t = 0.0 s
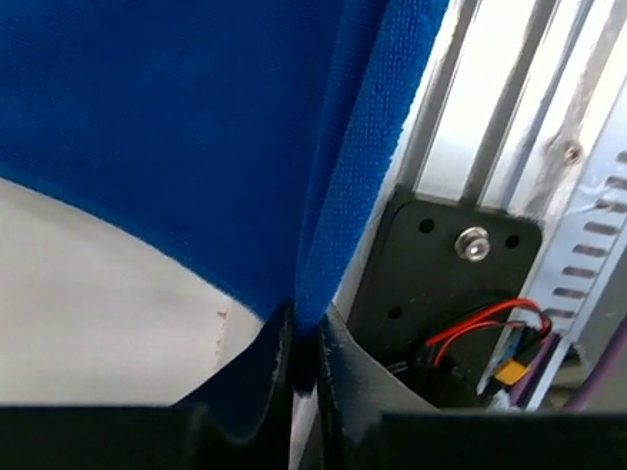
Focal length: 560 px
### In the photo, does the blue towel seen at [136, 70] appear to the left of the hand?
Yes

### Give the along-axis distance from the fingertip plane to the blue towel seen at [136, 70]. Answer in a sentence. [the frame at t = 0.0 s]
Measured along the approach axis, the fingertips are short of the blue towel seen at [136, 70] by 84 mm.

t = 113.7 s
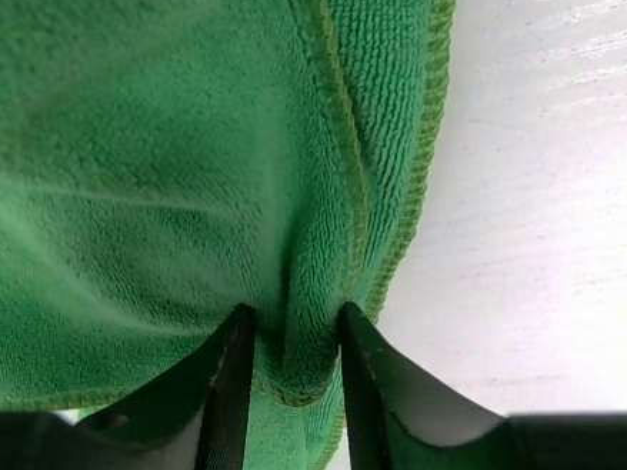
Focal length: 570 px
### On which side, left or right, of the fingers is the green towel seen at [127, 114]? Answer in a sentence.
Aligning the TCP with the green towel seen at [127, 114] requires a shift to the left.

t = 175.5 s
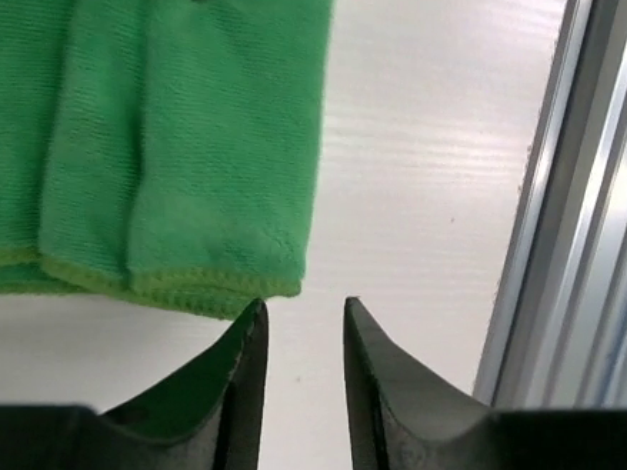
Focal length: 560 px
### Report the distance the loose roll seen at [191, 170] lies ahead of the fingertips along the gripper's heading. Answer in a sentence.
The gripper's remaining advance to be level with the loose roll seen at [191, 170] is 37 mm.

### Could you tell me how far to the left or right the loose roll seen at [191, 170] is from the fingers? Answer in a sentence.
The lateral offset of the loose roll seen at [191, 170] from the gripper fingertips is 32 mm to the left.

